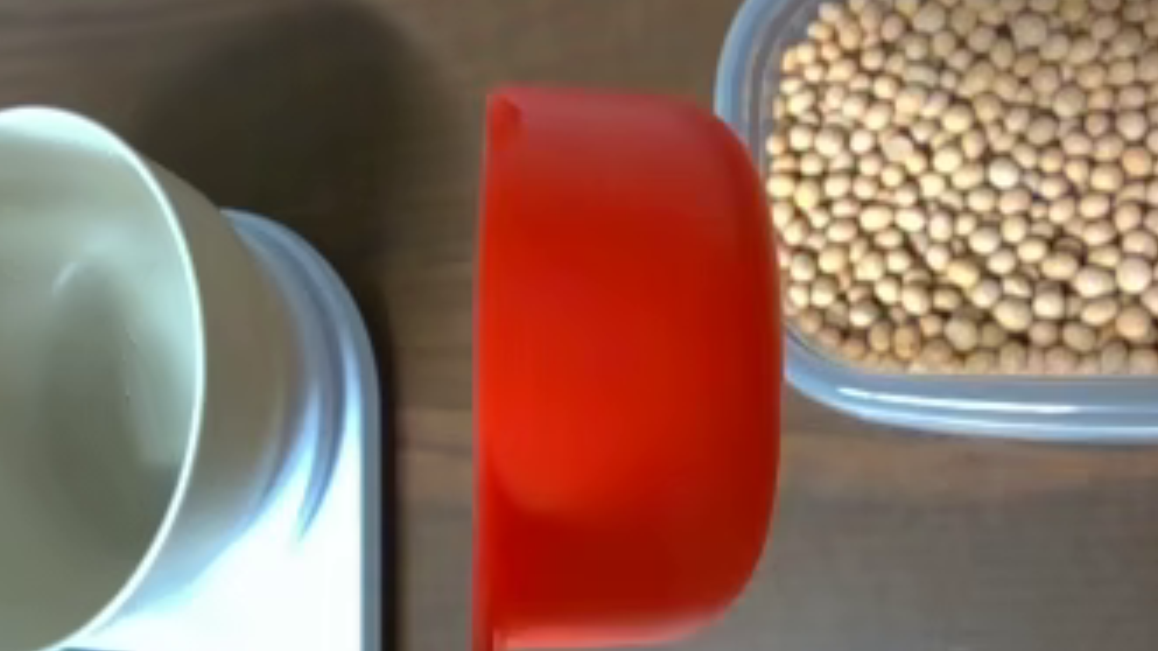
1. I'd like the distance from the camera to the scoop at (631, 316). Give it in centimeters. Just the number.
9.9
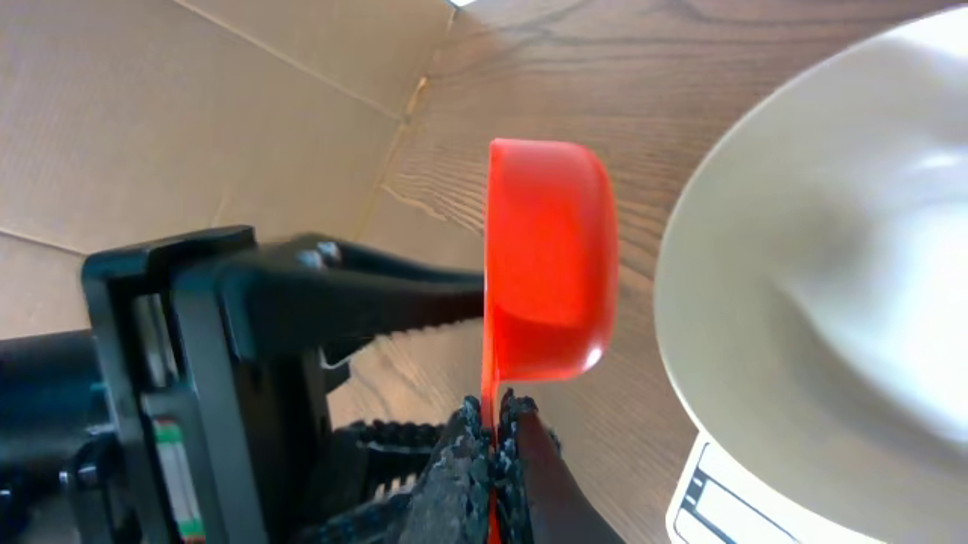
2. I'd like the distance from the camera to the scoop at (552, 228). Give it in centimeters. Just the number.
9.9
